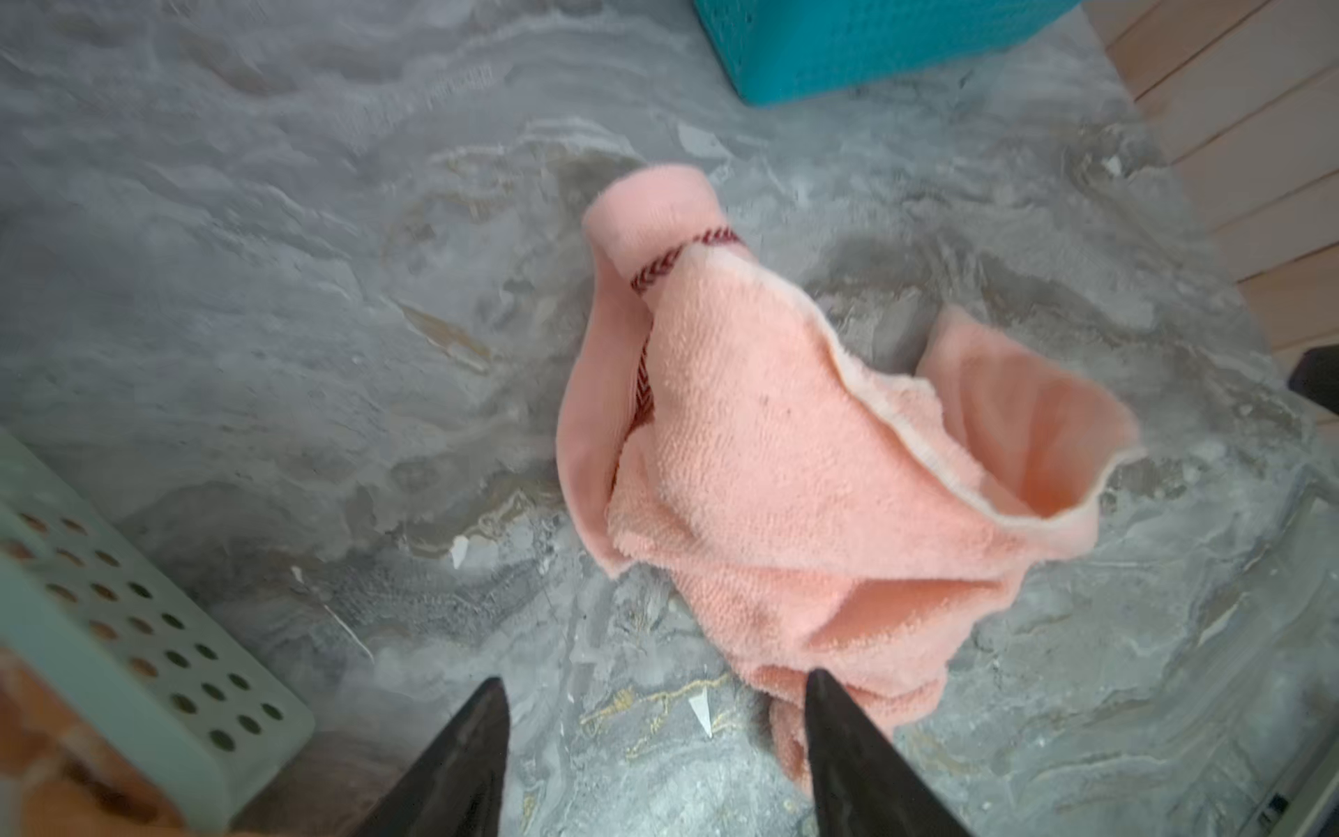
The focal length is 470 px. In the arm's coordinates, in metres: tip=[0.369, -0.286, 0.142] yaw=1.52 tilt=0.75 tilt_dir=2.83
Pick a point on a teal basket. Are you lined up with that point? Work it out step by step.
Teal basket: pixel (792, 47)
Spot straight below the gripper: (585, 624)
Gap right in the image: about 0.094 m
Gap up in the image: about 0.271 m
Image right, in the arm's axes = (cos(yaw), sin(yaw)) = (cos(1.52), sin(1.52)) = (0.051, 0.999)
Image up, in the arm's axes = (-sin(yaw), cos(yaw)) = (-0.999, 0.051)
Move = gap right * image right + gap up * image up = 0.094 * (0.051, 0.999) + 0.271 * (-0.999, 0.051) = (-0.266, 0.108) m
Goal = tip + move = (0.369, -0.286) + (-0.266, 0.108) = (0.103, -0.178) m
Length of the move = sqrt((-0.266)^2 + 0.108^2) = 0.287 m
Lined up (within 0.02 m)? 0.287 >= 0.02, so no
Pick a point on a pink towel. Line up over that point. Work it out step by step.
Pink towel: pixel (848, 503)
Spot straight below the gripper: (585, 624)
Gap right in the image: about 0.086 m
Gap up in the image: about 0.043 m
Image right, in the arm's axes = (cos(yaw), sin(yaw)) = (cos(1.52), sin(1.52)) = (0.051, 0.999)
Image up, in the arm's axes = (-sin(yaw), cos(yaw)) = (-0.999, 0.051)
Move = gap right * image right + gap up * image up = 0.086 * (0.051, 0.999) + 0.043 * (-0.999, 0.051) = (-0.039, 0.088) m
Goal = tip + move = (0.369, -0.286) + (-0.039, 0.088) = (0.330, -0.198) m
Length of the move = sqrt((-0.039)^2 + 0.088^2) = 0.096 m
Already lined up (within 0.02 m)? 0.096 >= 0.02, so no
